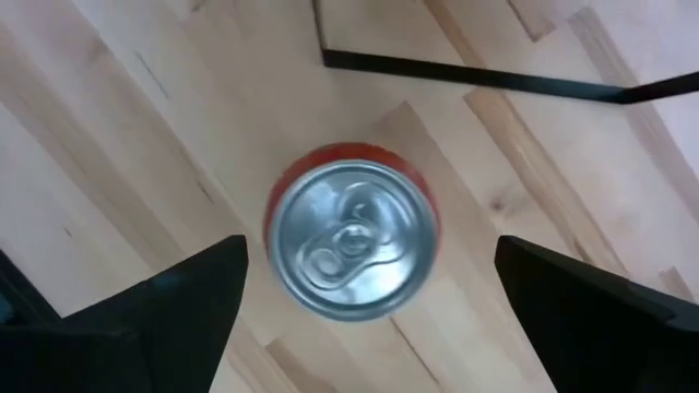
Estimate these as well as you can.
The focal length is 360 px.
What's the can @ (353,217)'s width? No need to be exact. about 6 cm
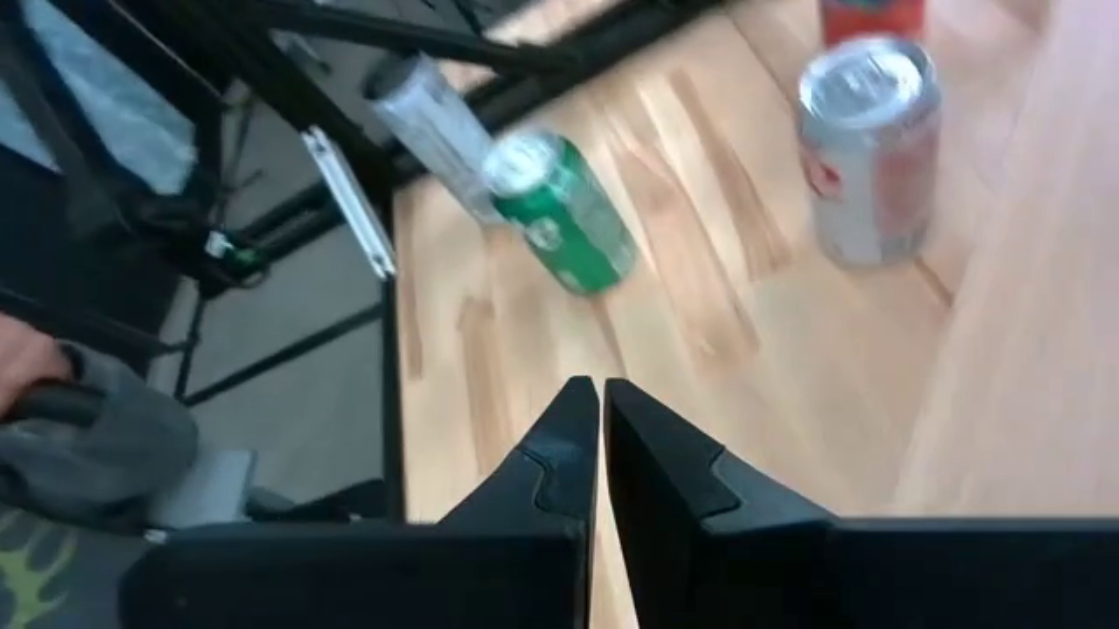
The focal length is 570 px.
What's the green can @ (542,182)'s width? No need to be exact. about 6 cm
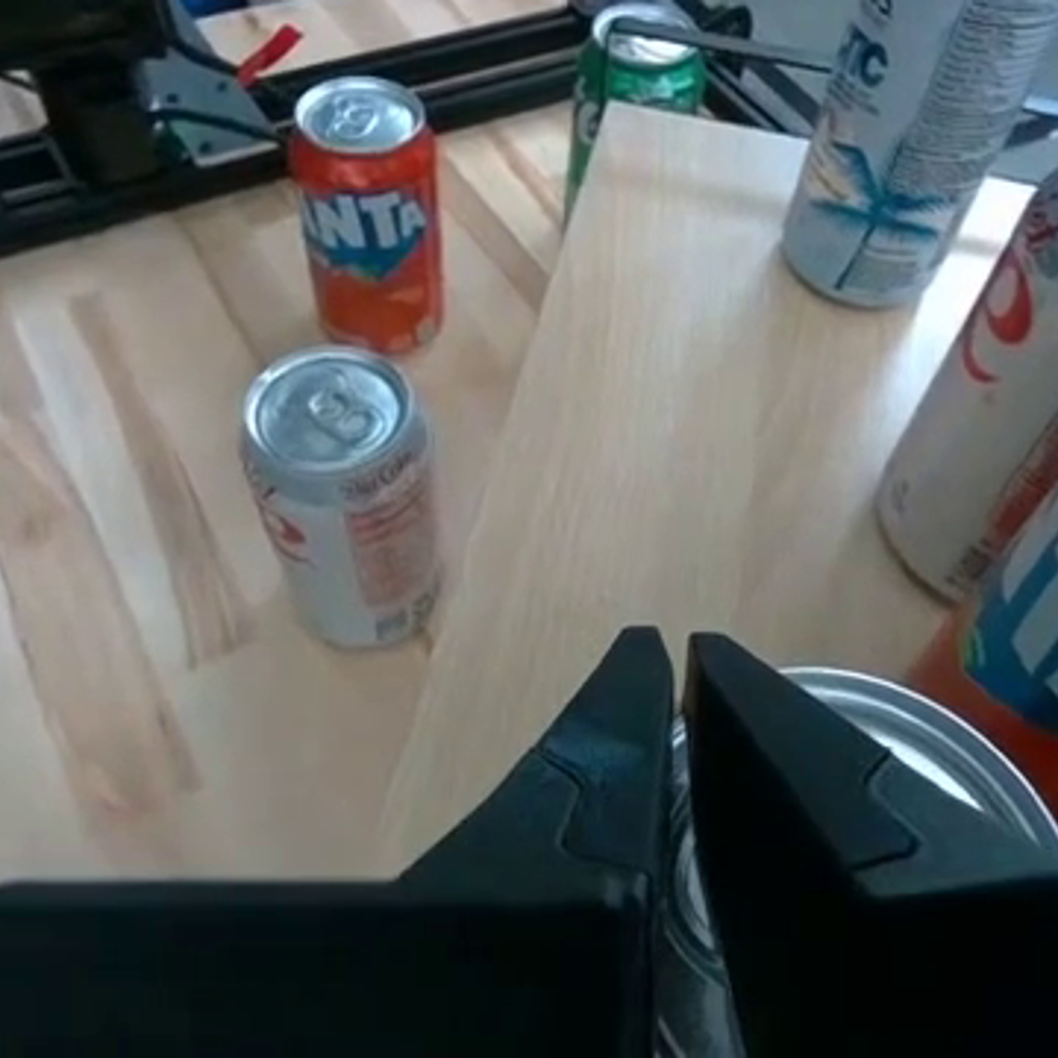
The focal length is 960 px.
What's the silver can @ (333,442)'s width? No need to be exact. about 6 cm
